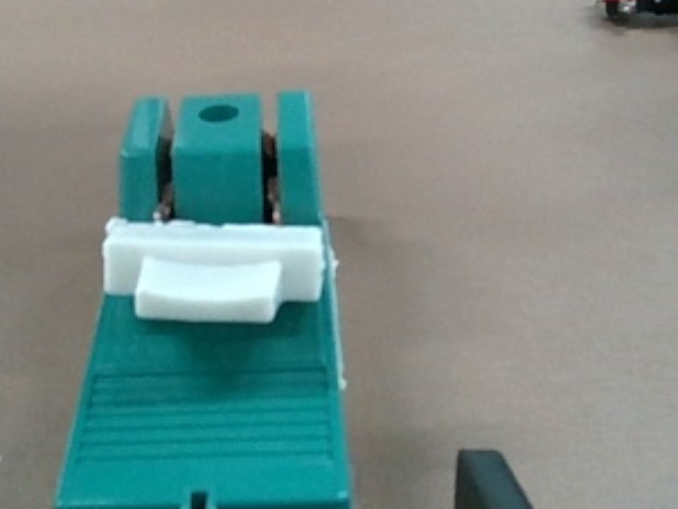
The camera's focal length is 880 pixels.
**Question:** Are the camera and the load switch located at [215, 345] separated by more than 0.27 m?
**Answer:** no

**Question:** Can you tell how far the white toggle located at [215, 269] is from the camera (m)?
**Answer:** 0.161 m

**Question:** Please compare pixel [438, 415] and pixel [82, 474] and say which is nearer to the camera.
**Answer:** pixel [82, 474]

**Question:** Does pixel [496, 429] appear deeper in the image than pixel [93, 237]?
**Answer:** no

